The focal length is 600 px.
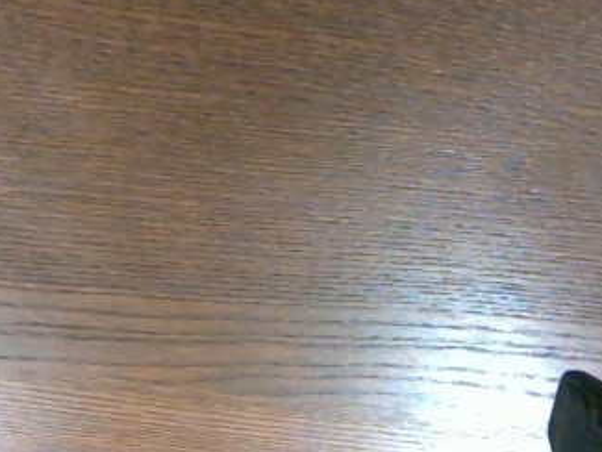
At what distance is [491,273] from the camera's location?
7.24 inches

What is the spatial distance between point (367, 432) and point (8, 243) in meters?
0.133

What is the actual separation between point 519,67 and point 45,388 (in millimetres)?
174

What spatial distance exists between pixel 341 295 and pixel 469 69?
7.5 cm

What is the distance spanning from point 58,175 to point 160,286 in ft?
0.146

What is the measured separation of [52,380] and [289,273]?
88 millimetres

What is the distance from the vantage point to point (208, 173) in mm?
164

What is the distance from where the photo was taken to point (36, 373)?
0.194m

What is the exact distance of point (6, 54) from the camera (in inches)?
5.77

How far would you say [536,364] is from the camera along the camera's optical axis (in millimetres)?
201

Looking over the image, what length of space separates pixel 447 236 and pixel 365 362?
0.165 ft

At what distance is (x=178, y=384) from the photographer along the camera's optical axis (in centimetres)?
19.8

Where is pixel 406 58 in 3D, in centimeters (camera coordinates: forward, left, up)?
(15.3, -2.7, 4.3)

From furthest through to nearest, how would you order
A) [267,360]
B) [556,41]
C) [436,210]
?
1. [267,360]
2. [436,210]
3. [556,41]

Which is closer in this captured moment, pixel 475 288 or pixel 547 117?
pixel 547 117

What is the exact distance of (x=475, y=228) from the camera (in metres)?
0.177

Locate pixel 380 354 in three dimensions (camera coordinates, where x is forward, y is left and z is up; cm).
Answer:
(19.6, -2.5, -4.1)

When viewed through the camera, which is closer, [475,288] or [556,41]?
[556,41]

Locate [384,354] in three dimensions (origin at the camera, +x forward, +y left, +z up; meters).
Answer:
(0.196, -0.026, -0.041)

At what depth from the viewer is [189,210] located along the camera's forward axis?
169 mm

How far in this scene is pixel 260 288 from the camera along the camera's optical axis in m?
0.182

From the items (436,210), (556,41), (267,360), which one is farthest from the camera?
(267,360)

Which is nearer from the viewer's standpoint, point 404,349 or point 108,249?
point 108,249
